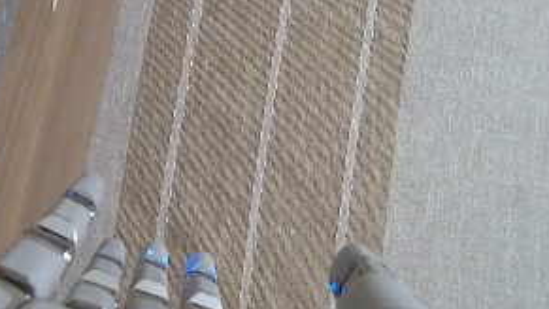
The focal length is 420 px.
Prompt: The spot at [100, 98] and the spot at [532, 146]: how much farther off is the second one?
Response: Along the optical axis, the spot at [532, 146] is offset behind the spot at [100, 98] by 136 millimeters.

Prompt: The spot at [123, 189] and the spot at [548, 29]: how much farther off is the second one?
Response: Along the optical axis, the spot at [548, 29] is offset behind the spot at [123, 189] by 196 millimeters.

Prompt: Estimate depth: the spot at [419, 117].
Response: From the viewpoint of this photo, the spot at [419, 117] is 575 millimeters away.

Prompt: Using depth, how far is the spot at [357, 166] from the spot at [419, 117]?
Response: The 3D distance between the spot at [357, 166] and the spot at [419, 117] comes to 99 millimeters.

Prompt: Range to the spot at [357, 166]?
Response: The picture puts the spot at [357, 166] at a depth of 538 millimeters.

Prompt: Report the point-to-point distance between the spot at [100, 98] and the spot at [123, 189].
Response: The spot at [123, 189] lies at a distance from the spot at [100, 98] of about 103 millimeters.

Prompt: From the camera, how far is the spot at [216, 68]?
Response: The camera is separated from the spot at [216, 68] by 519 millimeters.

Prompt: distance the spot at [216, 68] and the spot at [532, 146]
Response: distance from the spot at [216, 68] to the spot at [532, 146] is roughly 400 millimeters

